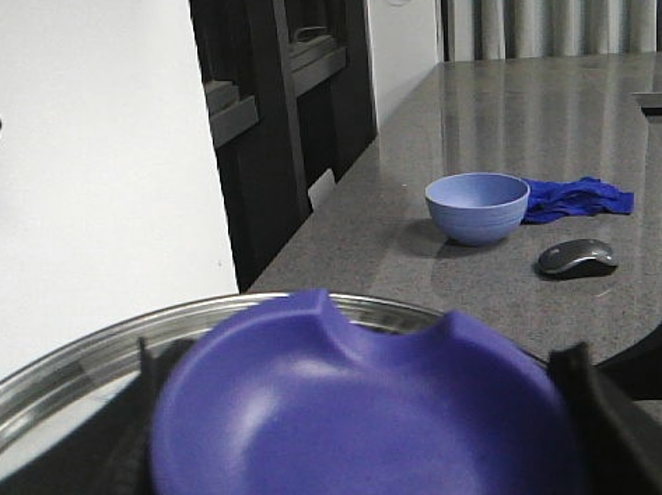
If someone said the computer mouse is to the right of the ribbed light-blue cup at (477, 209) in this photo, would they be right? yes
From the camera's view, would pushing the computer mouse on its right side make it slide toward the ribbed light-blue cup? yes
